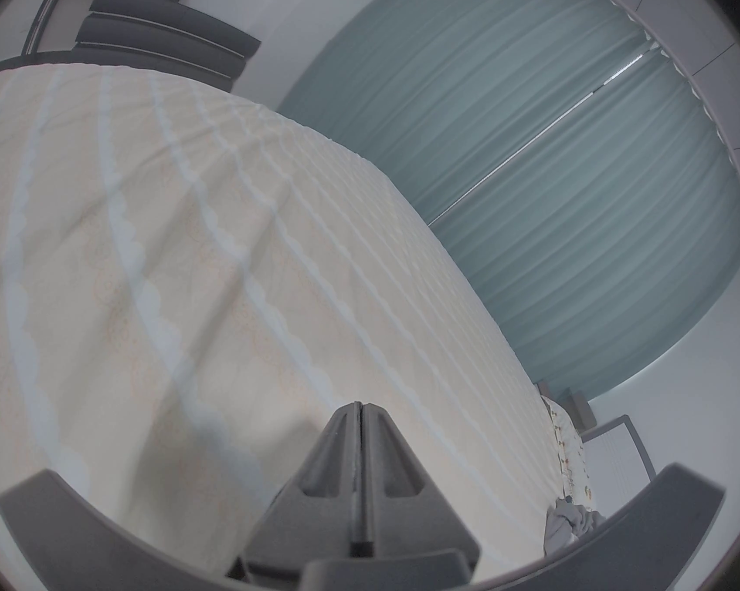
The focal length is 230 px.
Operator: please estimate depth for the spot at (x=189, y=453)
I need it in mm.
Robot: 73 mm
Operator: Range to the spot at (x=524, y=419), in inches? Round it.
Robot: 22 in
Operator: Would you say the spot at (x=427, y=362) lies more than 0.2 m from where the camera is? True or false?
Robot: true
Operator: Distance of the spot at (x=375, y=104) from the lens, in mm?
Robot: 1251 mm
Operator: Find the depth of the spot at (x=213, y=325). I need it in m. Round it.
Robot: 0.12 m
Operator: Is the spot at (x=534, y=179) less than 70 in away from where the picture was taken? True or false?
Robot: true
